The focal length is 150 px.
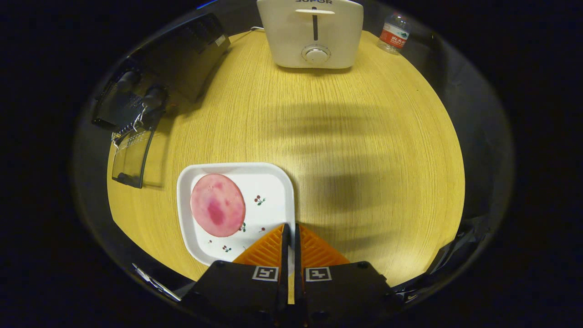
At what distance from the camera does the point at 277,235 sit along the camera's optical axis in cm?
11.7

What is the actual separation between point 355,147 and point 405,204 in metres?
0.093

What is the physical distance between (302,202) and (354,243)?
75 millimetres

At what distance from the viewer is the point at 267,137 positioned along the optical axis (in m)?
0.157

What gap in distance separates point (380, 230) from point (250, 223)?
13.8 centimetres

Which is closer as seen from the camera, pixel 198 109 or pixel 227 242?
pixel 227 242

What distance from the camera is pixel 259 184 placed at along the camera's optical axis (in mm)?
147

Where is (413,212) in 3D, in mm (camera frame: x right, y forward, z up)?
(133, 116, -59)

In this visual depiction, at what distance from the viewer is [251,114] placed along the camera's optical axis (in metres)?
0.165

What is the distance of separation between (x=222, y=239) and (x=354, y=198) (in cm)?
15.6

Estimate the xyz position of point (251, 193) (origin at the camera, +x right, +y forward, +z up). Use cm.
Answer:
(-4.6, 14.5, -3.2)

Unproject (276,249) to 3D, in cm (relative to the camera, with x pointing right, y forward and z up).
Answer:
(-1.5, 9.4, -7.3)

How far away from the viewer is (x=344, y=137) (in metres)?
0.147

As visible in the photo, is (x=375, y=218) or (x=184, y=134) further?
(x=184, y=134)

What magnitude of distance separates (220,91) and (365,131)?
0.222m

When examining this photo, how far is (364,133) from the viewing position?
145mm

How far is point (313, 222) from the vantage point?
0.443 ft

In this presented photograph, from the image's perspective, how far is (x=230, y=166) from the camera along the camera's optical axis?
0.465ft

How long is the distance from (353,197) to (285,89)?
171 millimetres

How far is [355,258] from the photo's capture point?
0.117 metres

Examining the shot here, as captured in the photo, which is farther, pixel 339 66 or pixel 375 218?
pixel 339 66
